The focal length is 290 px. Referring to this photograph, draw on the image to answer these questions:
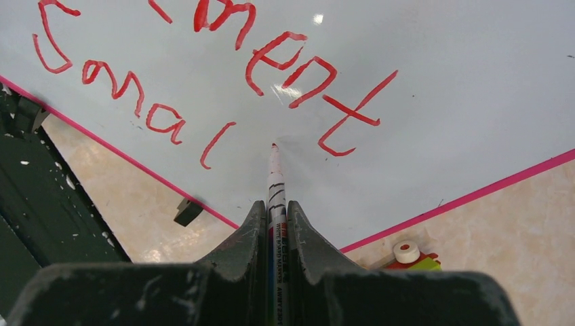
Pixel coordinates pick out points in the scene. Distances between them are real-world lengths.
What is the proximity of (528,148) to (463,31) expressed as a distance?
66 mm

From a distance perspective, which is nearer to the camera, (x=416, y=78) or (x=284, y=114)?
(x=416, y=78)

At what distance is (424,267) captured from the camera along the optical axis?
0.316 m

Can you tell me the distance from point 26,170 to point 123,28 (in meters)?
0.196

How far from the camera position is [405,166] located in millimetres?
175

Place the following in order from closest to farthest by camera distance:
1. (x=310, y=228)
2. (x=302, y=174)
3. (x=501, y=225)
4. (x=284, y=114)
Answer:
(x=310, y=228), (x=284, y=114), (x=302, y=174), (x=501, y=225)

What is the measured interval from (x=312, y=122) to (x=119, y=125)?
0.485ft

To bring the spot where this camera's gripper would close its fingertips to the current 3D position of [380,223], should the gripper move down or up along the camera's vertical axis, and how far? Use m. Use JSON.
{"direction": "down", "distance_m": 0.023}

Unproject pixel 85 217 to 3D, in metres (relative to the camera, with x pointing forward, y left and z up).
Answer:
(0.278, 0.194, -0.050)

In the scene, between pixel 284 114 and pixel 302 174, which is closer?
pixel 284 114

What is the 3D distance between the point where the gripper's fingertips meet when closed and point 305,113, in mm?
58

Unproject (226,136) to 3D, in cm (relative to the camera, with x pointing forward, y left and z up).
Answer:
(19.8, 4.1, 1.9)

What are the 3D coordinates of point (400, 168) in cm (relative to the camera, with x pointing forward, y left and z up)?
(17.7, -6.8, -0.2)

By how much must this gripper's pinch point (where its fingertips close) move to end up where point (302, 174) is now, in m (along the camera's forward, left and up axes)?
(0.057, -0.014, 0.014)

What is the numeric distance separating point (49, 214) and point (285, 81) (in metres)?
0.264

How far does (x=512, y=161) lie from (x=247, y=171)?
160 millimetres

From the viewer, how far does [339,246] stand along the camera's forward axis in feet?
0.812

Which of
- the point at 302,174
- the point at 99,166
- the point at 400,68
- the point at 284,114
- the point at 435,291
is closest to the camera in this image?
the point at 435,291

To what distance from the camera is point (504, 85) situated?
125 millimetres

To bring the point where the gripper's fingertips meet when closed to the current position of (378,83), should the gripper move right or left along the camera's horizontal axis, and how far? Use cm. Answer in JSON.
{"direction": "right", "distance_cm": 4.8}

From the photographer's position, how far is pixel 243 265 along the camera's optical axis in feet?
0.234

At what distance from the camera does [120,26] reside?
15.9 centimetres

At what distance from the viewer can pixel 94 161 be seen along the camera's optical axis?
27.3 cm

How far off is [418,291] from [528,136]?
14.3cm

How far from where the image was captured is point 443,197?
0.592 ft

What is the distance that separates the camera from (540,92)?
12.3cm

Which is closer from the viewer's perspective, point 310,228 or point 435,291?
point 435,291
